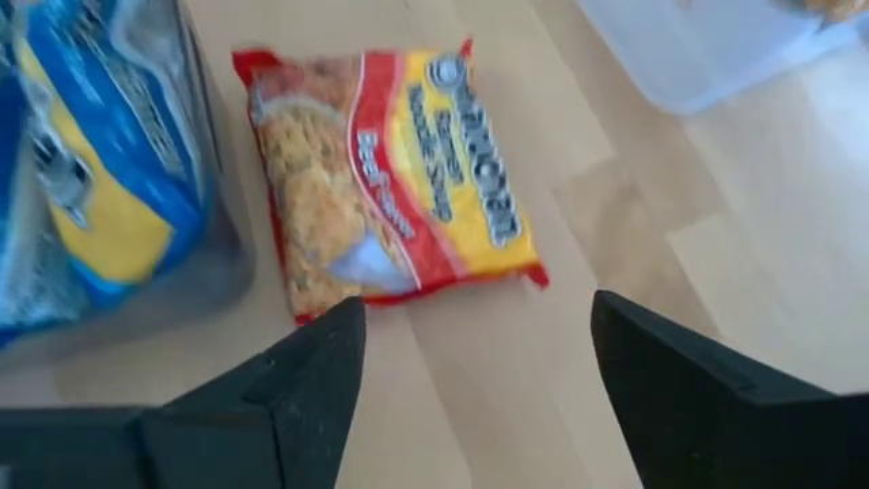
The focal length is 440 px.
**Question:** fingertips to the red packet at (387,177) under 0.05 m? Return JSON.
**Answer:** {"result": false}

